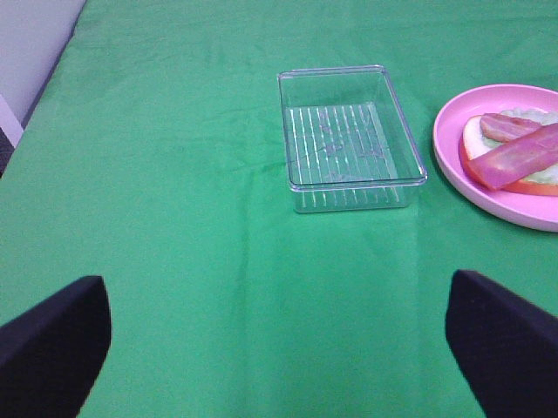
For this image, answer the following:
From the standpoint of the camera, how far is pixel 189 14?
72.9cm

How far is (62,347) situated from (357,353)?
0.30 m

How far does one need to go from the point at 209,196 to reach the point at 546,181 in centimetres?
34.7

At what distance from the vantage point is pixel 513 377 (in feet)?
0.30

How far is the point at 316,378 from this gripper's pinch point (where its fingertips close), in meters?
0.25

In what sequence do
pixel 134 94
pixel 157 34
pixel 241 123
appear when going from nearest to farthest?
1. pixel 241 123
2. pixel 134 94
3. pixel 157 34

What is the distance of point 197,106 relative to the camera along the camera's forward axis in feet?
1.87

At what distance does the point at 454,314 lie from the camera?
117mm

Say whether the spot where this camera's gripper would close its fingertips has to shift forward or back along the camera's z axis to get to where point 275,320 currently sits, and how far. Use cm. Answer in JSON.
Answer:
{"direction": "forward", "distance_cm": 25.3}

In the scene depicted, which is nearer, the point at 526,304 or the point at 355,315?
the point at 526,304

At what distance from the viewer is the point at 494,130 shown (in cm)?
48.1

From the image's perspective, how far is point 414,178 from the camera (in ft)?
1.36

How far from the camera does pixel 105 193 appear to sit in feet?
1.55

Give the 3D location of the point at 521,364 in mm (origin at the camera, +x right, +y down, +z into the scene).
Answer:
(51, 36, 90)

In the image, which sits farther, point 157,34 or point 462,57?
point 157,34

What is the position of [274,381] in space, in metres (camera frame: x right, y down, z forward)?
(-0.002, 0.152, 0.342)

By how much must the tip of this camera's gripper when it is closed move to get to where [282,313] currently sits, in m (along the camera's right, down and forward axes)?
(0.004, 0.077, 0.258)

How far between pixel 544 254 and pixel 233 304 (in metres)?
0.30

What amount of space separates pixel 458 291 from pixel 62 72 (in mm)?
652

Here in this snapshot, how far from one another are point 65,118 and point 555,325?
1.919 ft

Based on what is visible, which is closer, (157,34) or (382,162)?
(382,162)

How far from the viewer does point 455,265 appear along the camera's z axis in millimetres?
406

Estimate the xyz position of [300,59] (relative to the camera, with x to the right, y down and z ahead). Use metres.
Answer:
(0.034, -0.192, 0.635)

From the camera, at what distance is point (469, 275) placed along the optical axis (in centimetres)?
11.3

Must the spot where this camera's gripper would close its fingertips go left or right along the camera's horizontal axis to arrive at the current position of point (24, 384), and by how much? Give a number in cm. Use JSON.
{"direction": "left", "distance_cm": 4.8}

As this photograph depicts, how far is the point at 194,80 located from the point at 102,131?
5.79 inches

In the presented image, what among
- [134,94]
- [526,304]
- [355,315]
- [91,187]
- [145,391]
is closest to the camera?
[526,304]
